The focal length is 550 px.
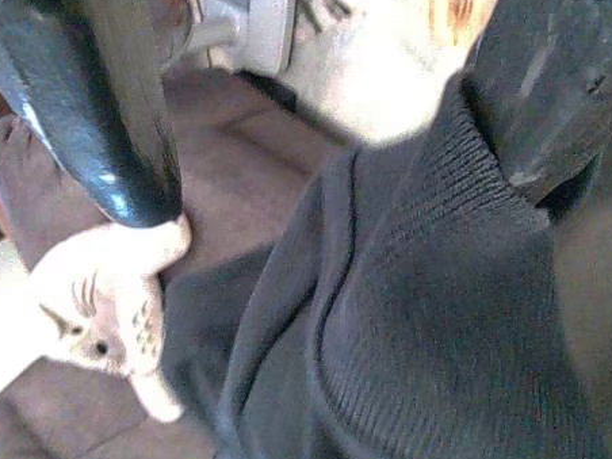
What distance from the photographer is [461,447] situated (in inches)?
2.96

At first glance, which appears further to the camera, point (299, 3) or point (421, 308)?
point (299, 3)

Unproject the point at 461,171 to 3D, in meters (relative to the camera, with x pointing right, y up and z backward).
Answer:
(0.021, 0.008, -0.076)

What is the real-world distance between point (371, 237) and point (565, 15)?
0.039 metres

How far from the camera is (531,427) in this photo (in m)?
0.077

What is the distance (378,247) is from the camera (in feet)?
0.267

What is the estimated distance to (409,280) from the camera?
0.079 metres

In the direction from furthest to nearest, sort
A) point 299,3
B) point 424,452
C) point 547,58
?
point 299,3 > point 424,452 > point 547,58

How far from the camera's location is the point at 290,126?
2.859ft

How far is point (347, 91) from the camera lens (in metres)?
0.940

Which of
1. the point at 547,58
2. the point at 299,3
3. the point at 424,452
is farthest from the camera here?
the point at 299,3

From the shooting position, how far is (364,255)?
0.272ft

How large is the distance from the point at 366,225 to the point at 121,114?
40mm

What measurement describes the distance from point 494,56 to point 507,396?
0.046m

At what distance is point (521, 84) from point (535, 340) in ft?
0.121

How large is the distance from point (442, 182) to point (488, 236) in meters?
0.011

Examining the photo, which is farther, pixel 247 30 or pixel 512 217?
pixel 247 30

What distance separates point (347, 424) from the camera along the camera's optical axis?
3.17 inches

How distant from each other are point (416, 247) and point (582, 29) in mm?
34

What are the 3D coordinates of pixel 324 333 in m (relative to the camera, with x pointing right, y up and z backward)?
(0.003, -0.016, -0.085)

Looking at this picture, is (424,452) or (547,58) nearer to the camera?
(547,58)

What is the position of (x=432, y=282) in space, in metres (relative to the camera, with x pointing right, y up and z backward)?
(0.018, -0.008, -0.079)

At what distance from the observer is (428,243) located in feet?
0.259
